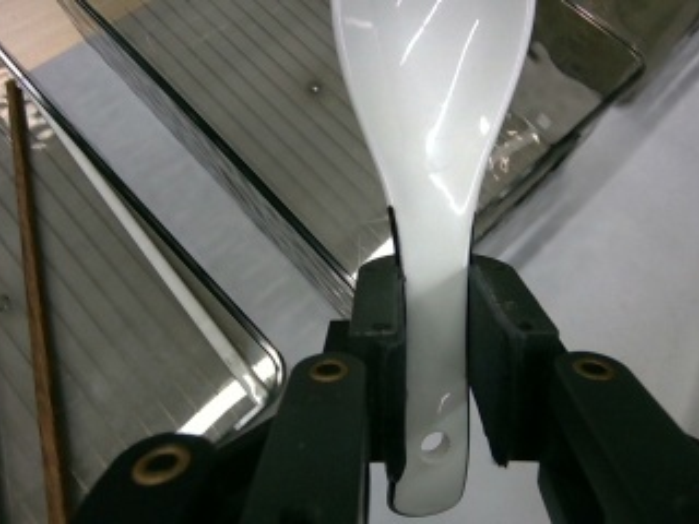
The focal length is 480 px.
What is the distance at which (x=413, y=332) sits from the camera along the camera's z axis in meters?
0.087

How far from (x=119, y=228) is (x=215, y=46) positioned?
11.9 cm

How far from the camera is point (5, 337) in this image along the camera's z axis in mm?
226

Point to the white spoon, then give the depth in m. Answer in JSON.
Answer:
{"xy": [433, 132], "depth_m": 0.083}

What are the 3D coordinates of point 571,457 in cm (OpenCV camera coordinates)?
(2.9, 2.6, 5.9)

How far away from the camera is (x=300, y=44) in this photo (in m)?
0.280

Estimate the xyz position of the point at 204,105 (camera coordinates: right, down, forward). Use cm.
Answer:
(-7.8, -8.5, 26.6)

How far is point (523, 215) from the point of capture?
0.791 ft

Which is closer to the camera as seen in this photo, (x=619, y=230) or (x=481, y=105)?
(x=481, y=105)

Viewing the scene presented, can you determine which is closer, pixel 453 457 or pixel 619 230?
pixel 453 457

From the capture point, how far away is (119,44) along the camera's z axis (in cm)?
19.3

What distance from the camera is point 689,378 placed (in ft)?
0.693

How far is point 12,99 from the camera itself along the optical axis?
10.59 inches

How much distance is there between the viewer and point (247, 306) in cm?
22.9

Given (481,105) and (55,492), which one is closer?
(481,105)

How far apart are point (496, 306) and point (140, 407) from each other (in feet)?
0.621

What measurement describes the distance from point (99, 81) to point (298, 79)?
0.358 feet

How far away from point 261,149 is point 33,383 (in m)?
0.149
